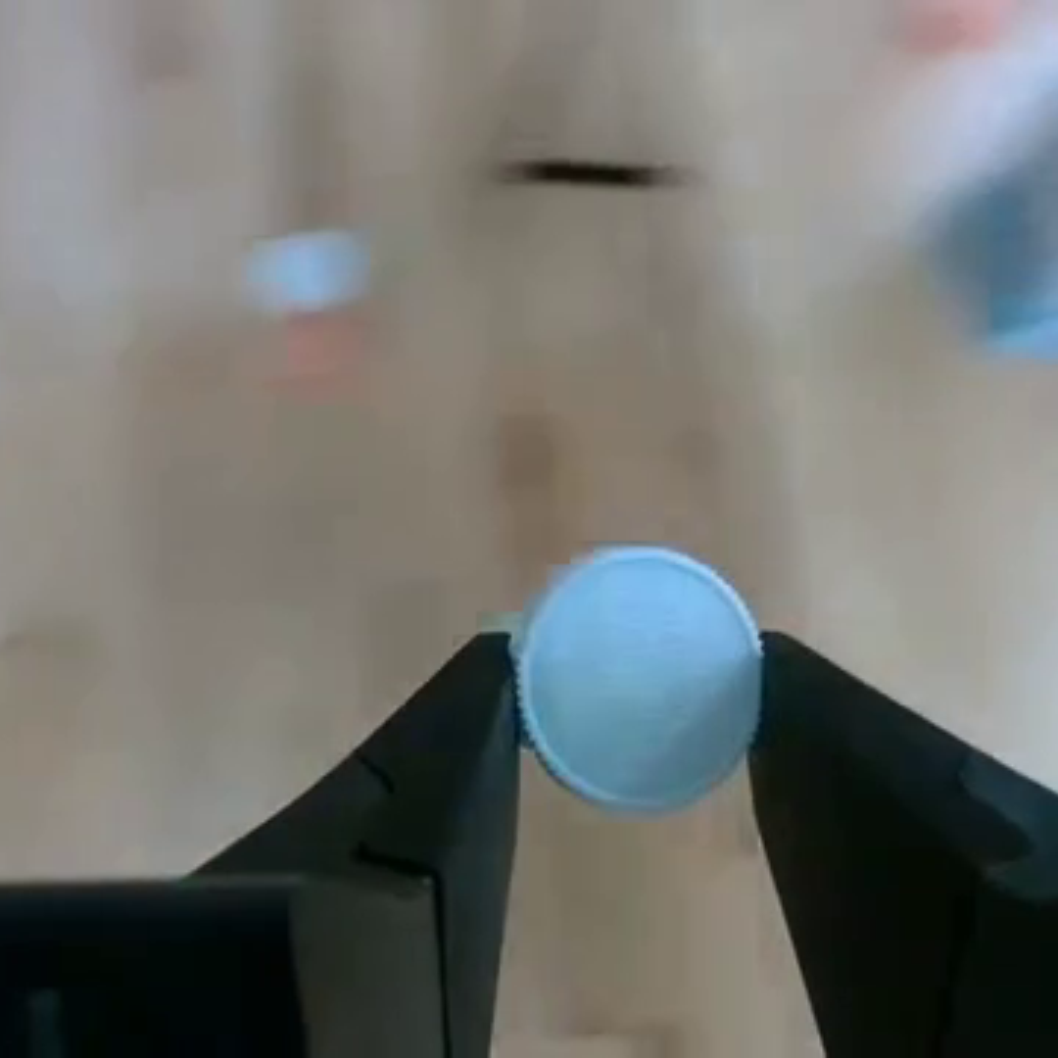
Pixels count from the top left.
Prompt: In the real world, how wide is the white cap at (639, 636) (mm)? A rough figure will do. Reply in plain English.
Response: Something like 25 mm.

